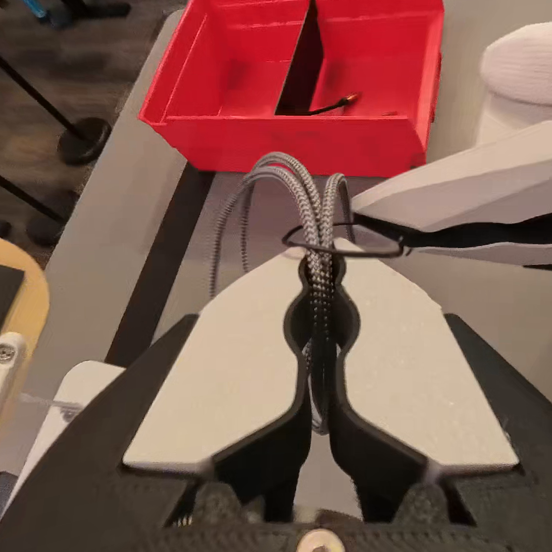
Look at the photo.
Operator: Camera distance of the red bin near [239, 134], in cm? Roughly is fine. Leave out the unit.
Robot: 42
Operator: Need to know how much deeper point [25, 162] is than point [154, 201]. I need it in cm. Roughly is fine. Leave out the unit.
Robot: 137
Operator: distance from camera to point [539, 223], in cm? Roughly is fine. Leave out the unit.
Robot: 12
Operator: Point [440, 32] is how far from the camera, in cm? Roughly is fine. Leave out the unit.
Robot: 42
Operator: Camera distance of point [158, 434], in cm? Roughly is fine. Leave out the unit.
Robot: 7
